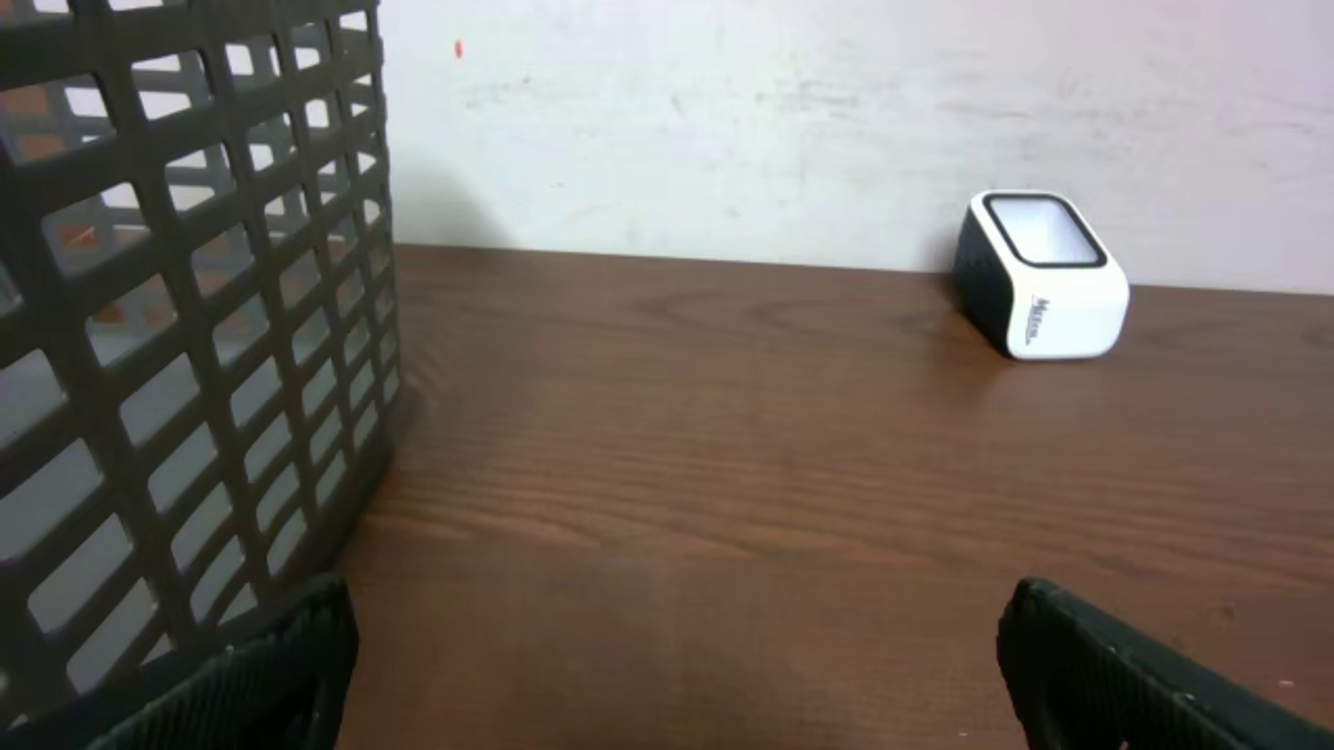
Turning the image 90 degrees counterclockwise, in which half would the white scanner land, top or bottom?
top
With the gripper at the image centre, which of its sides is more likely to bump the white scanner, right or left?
right
